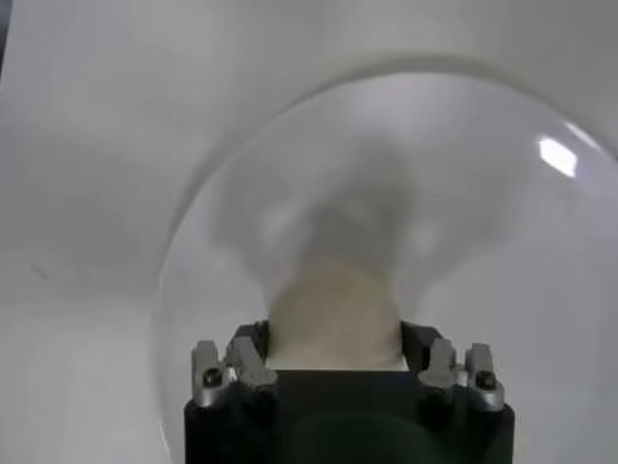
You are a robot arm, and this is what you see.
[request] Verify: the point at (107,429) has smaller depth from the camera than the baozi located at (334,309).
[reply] no
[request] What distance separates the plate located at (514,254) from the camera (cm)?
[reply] 26.0 centimeters
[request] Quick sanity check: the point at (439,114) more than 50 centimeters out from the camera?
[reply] no
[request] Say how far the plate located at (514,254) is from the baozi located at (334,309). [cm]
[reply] 12.4 centimeters
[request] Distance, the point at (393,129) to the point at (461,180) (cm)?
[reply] 5.3 centimeters
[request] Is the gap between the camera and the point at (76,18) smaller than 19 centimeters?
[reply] no
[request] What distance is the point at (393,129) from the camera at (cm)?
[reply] 24.6 centimeters
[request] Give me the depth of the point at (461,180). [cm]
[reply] 25.4 centimeters
